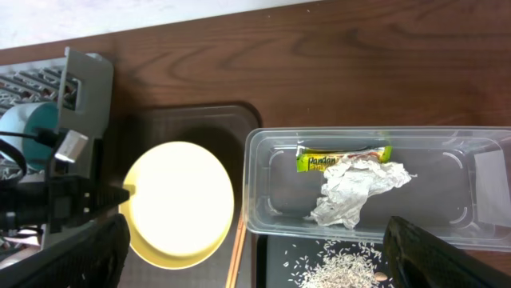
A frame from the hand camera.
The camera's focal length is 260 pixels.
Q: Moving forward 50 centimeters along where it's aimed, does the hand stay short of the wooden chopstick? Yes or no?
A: no
